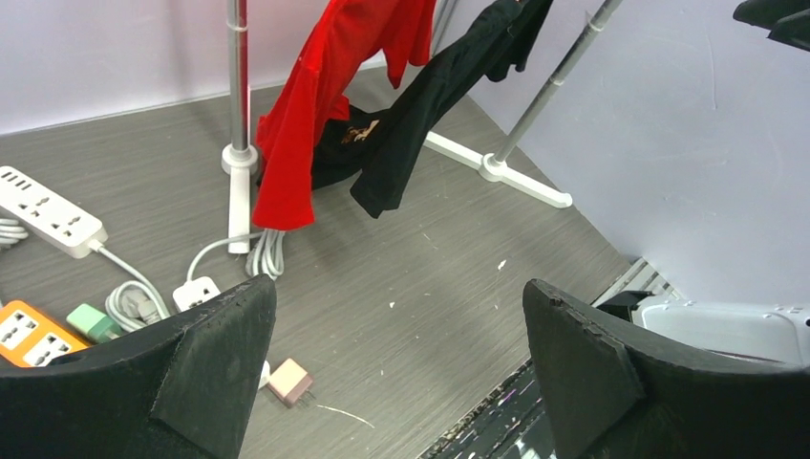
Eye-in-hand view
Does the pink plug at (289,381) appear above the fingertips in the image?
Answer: no
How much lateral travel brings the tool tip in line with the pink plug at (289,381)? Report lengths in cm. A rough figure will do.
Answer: 14 left
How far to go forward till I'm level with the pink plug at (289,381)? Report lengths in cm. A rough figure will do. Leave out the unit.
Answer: 11
